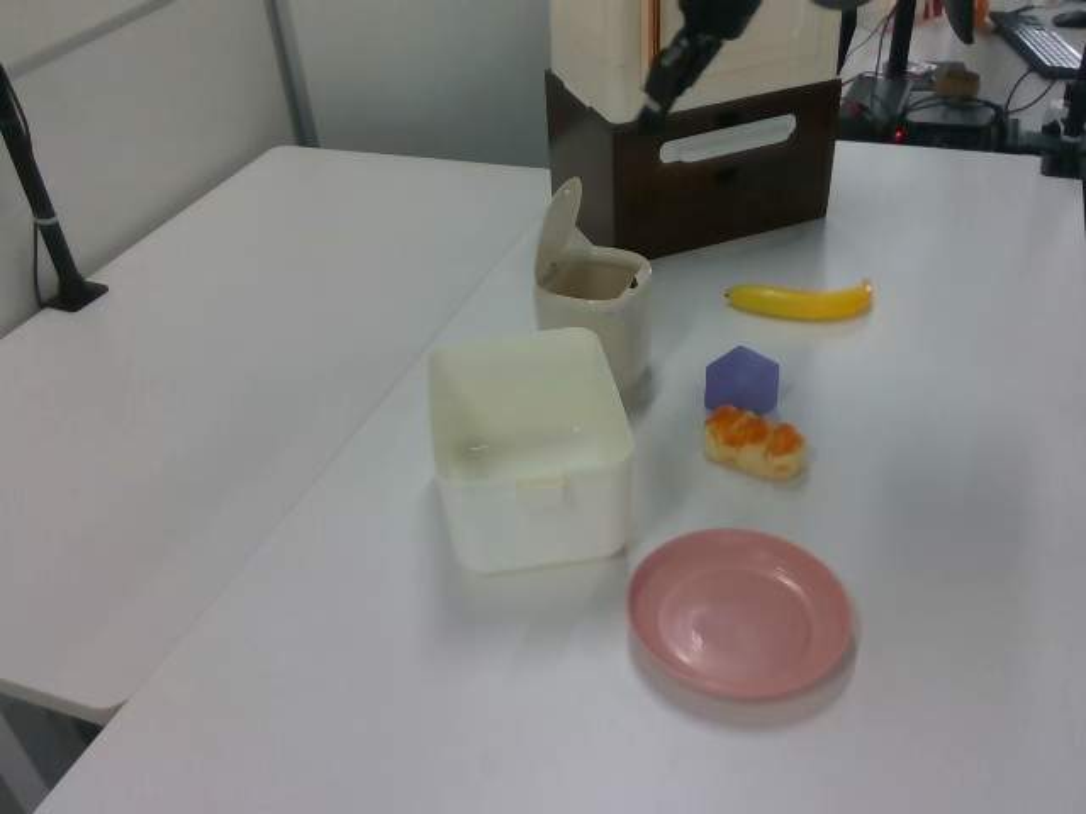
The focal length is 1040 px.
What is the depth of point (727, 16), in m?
0.995
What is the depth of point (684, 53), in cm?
102.3
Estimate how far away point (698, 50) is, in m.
1.040
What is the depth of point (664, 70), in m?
1.021
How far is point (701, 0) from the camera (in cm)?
99.4
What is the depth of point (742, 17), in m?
1.001
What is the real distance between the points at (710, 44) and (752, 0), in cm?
7.3
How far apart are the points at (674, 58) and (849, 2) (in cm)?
20.0
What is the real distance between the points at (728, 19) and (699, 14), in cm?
2.8
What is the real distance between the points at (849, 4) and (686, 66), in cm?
21.7
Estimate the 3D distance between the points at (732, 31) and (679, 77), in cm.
7.4
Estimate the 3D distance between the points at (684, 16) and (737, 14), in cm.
5.1
